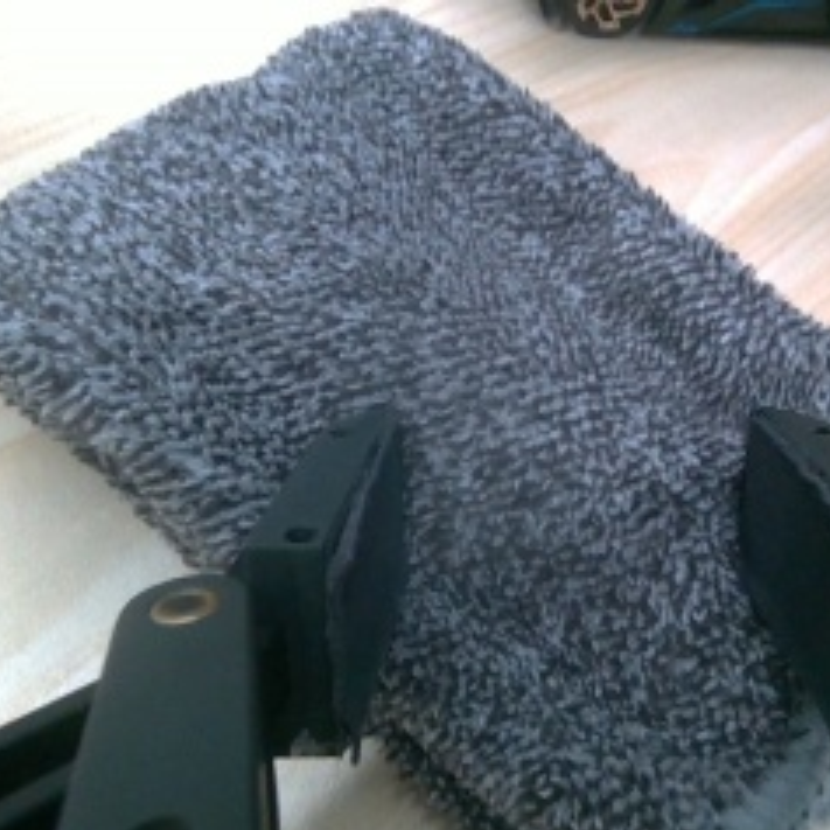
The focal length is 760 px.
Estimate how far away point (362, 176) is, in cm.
10.9
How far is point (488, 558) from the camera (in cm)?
9.2
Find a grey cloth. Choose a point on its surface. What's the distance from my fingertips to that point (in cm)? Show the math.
Where the fingertips would meet: at (566, 470), depth ≈ 11.4 cm
Grey cloth: at (348, 239), depth ≈ 10.2 cm
Forward = object depth - fingertip depth = 10.2 - 11.4 = -1.2 cm
Right of the fingertips ≈ -3.0 cm
Down from the fingertips ≈ -3.2 cm
Straight-line distance = √(forward² + right² + down²) = √((-1.2)² + (-3.0)² + (-3.2)²) = 4.5 cm
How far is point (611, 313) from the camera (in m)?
0.110
